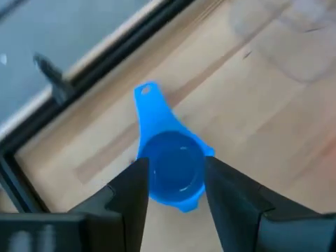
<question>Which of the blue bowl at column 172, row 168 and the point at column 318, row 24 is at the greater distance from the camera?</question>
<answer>The point at column 318, row 24</answer>
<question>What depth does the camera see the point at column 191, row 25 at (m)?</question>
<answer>Approx. 0.309m</answer>
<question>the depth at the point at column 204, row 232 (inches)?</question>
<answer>Approx. 9.9in</answer>
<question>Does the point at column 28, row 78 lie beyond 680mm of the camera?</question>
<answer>Yes</answer>
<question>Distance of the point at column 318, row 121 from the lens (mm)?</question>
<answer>Approx. 270mm</answer>
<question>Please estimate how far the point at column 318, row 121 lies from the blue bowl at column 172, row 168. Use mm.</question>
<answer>Approx. 180mm</answer>
